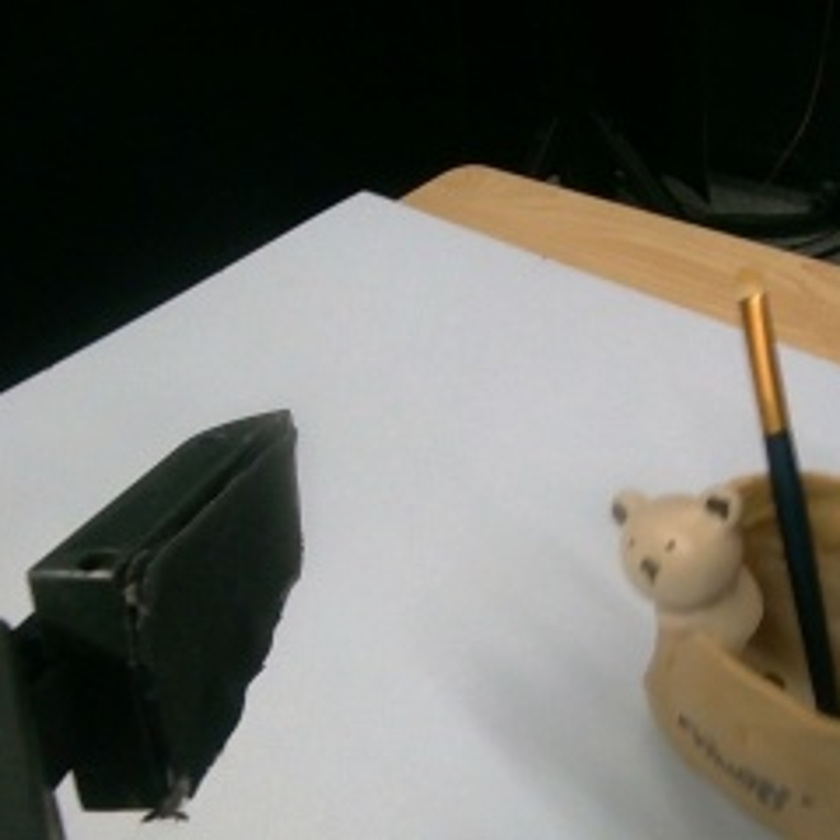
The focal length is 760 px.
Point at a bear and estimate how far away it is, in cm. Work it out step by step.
Pixel: (687, 572)
Opposite edges: (673, 495), (704, 631)
Size in the image = √((704 − 673)² + (631 − 495)²) = 139 px
Real size ≈ 3.2 cm
Distance from the camera = focal length × real size ÷ size in the image = 760 × 3.2 ÷ 139 = 17.5 cm
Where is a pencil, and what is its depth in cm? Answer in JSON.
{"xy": [792, 516], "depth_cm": 19.8}
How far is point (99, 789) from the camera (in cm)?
6.6
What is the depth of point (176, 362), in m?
0.453
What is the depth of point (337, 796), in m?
0.241
